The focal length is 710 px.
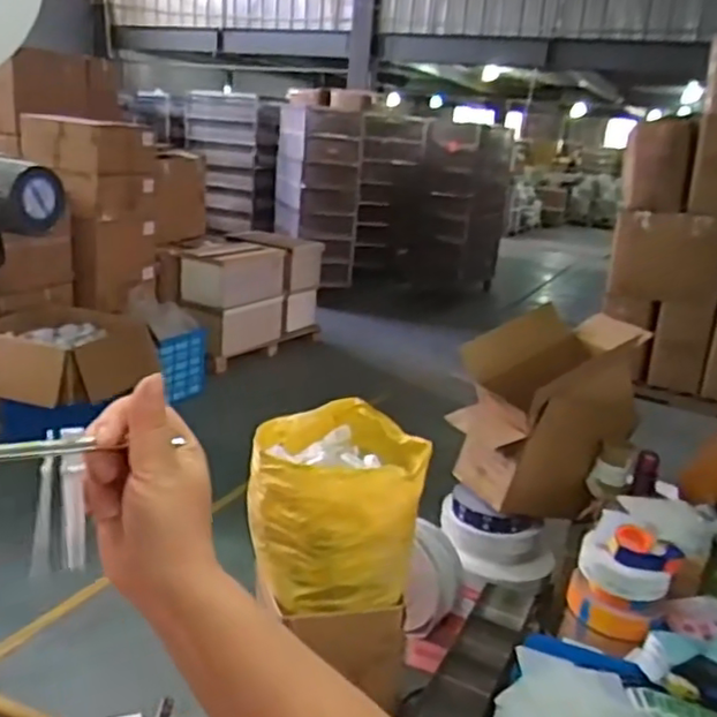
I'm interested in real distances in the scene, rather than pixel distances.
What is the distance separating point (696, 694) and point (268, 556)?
945mm

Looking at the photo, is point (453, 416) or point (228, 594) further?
point (453, 416)

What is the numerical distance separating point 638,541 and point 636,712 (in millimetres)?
394

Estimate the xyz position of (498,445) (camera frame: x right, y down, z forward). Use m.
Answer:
(0.427, 0.265, 2.173)

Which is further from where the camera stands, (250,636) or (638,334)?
(638,334)

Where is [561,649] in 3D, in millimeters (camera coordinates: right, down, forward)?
(450, 644, 1579)

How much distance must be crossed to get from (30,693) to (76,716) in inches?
4.93

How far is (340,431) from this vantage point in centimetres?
172.8

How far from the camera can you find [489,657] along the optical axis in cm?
163.7

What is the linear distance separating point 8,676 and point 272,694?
1.618 m

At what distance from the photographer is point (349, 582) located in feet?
4.549

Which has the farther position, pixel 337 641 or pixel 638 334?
pixel 638 334

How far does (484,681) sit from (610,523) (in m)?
0.491

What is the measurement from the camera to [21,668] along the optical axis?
169.3 centimetres

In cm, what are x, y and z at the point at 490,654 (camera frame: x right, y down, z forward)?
(30.4, 68.2, 164.5)

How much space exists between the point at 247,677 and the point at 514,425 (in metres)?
1.831

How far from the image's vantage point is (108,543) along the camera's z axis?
381 mm

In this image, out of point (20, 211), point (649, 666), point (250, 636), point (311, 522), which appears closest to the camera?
point (250, 636)

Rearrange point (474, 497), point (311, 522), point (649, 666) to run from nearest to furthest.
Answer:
point (311, 522), point (649, 666), point (474, 497)

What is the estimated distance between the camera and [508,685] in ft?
4.671

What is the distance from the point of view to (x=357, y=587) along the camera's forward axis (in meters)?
1.414

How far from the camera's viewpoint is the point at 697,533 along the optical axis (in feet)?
6.554

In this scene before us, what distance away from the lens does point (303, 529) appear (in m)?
1.360
